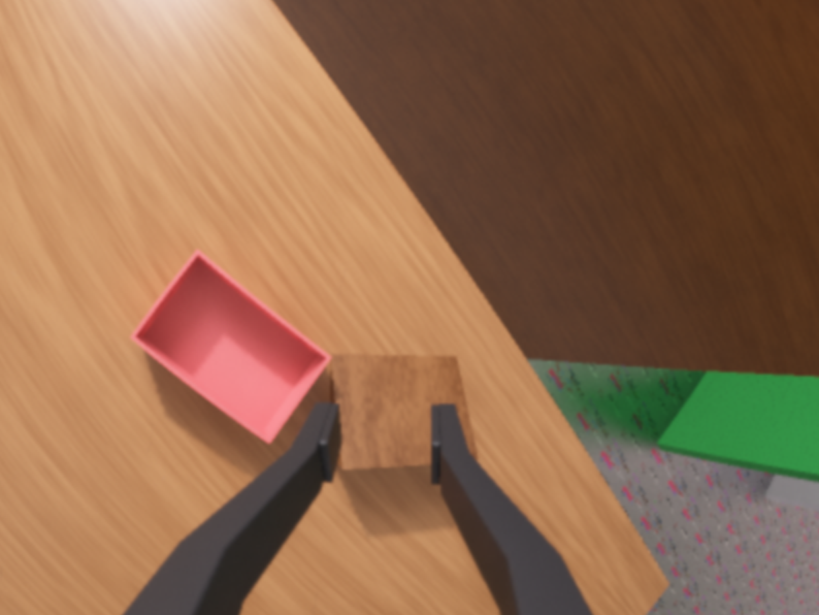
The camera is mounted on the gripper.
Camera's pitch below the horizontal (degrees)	69
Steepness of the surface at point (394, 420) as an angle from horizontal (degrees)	29
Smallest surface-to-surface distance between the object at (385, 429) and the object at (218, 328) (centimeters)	0.6
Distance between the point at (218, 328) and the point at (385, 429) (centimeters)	11.9
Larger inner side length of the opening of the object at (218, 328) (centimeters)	9.4
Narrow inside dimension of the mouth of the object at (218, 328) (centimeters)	5.8
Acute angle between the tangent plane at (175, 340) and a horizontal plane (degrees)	0
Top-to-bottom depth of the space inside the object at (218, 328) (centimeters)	2.9
